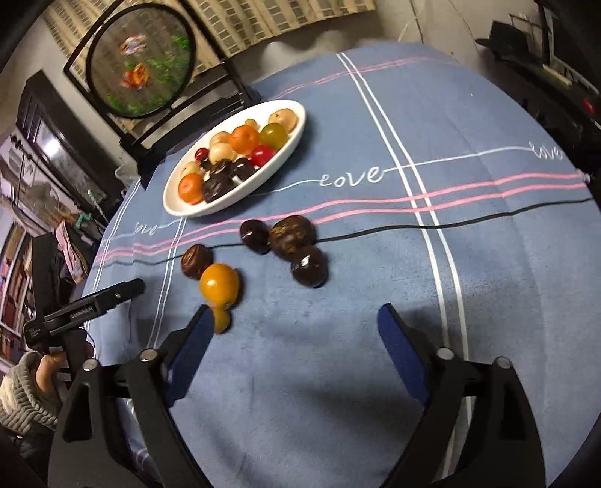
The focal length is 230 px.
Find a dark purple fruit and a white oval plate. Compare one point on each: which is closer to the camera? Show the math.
Dark purple fruit: pixel (310, 263), depth: about 17.4 cm
White oval plate: pixel (259, 112), depth: about 35.9 cm
Depths: 17.4 < 35.9
Answer: dark purple fruit
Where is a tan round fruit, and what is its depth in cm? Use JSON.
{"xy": [286, 117], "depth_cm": 29.1}
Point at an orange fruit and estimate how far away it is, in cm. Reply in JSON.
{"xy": [245, 137], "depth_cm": 29.3}
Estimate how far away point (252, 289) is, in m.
0.208
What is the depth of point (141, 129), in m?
1.065
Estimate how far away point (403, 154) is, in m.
0.206
